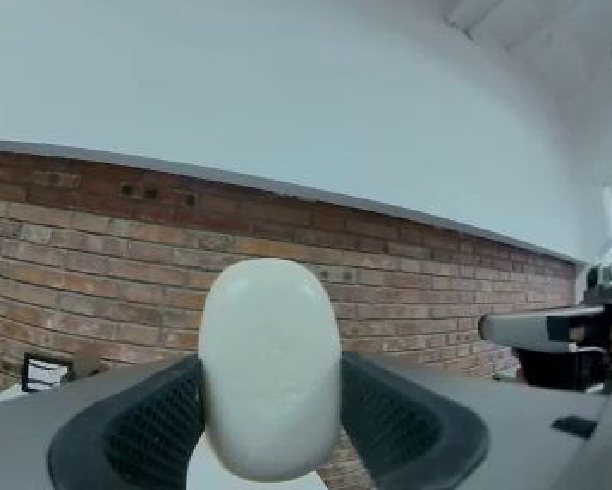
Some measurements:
| the point at x=171, y=269 distance from viewpoint (mm) | 653 |
| depth at the point at x=220, y=382 (mm) | 86 |
| deeper of the point at x=100, y=28 and the point at x=447, y=181 | point at x=447, y=181 |
| depth of the point at x=336, y=28 (mm) | 812 |
